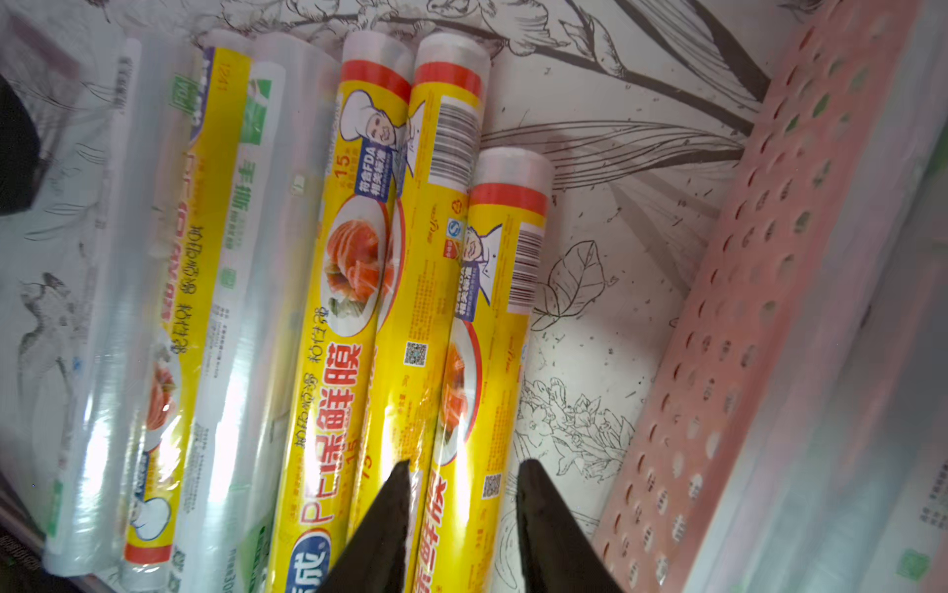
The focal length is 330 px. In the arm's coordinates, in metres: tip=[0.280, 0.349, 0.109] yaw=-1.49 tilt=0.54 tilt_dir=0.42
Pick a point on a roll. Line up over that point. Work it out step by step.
Roll: pixel (511, 188)
Going straight down, the gripper lands at: (492, 415)
Offset right in the picture ≈ 0.009 m
Offset up in the picture ≈ 0.098 m
Picture right, in the arm's axes = (cos(yaw), sin(yaw)) = (cos(-1.49), sin(-1.49)) = (0.081, -0.997)
Picture up, in the arm's axes = (-sin(yaw), cos(yaw)) = (0.997, 0.081)
Move = offset right × picture right + offset up × picture up = 0.009 × (0.081, -0.997) + 0.098 × (0.997, 0.081) = (0.098, -0.001) m
Target = tip + move = (0.280, 0.349) + (0.098, -0.001) = (0.378, 0.348) m
Distance to move = √(0.098² + (-0.001)²) = 0.098 m
Already lined up (within 0.02 m)? 0.098 ≥ 0.02, so no
